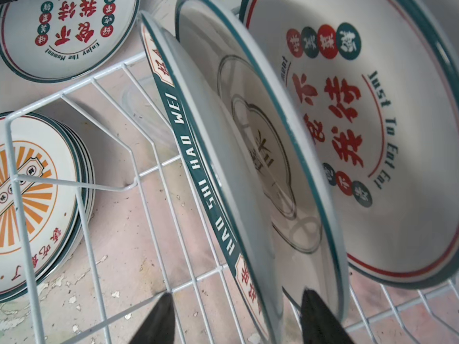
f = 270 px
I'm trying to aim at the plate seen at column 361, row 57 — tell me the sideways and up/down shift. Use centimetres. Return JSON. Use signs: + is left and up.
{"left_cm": -6.0, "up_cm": 6.9}
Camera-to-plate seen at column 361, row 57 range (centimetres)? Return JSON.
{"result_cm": 12.3}
